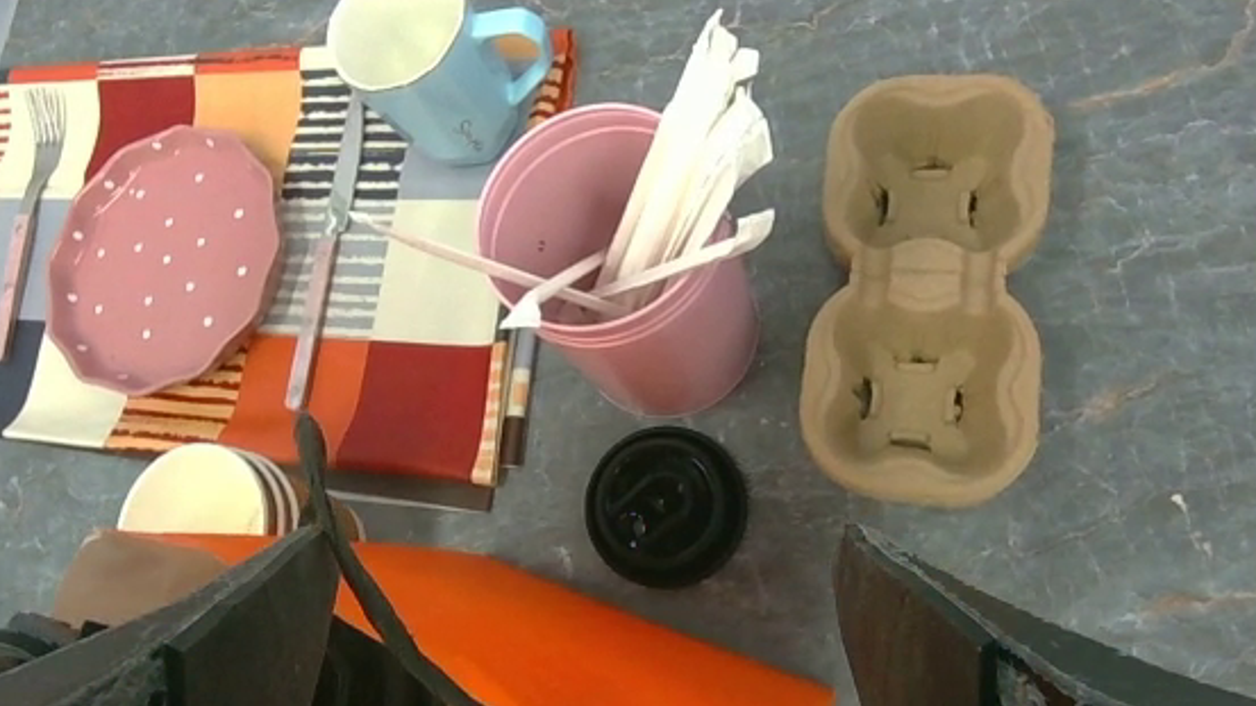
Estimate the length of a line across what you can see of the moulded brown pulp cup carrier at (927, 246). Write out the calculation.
Physical size ≈ 21.2 cm
Edges: (916, 499), (936, 75)
Size in the image = √((936 − 916)² + (499 − 75)²) = 424 px
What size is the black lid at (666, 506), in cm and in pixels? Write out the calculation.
Physical size ≈ 8.6 cm
Edges: (666, 427), (666, 586)
Size in the image = 586 − 427 = 159 px
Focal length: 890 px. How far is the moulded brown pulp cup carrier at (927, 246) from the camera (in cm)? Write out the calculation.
Distance from the camera = focal length × physical size / size in the image = 890 × 21.2 / 424 = 44.5 cm
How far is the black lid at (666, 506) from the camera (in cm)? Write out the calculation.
Distance from the camera = focal length × physical size / size in the image = 890 × 8.6 / 159 = 48.1 cm
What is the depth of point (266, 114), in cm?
63.3
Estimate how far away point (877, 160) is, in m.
0.468
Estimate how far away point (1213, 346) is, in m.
0.434
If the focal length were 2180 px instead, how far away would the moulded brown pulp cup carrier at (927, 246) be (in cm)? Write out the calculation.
Distance from the camera = focal length × physical size / size in the image = 2180 × 21.2 / 424 = 109.0 cm
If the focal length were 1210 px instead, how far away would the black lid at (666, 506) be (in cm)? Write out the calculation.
Distance from the camera = focal length × physical size / size in the image = 1210 × 8.6 / 159 = 65.4 cm
